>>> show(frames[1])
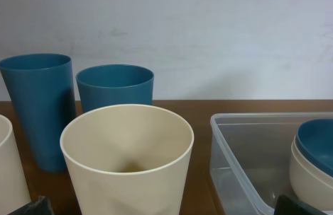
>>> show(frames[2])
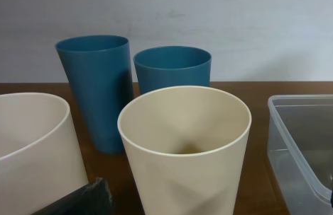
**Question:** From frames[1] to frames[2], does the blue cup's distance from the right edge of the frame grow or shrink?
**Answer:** shrink

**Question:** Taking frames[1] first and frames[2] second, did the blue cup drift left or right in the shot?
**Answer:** right

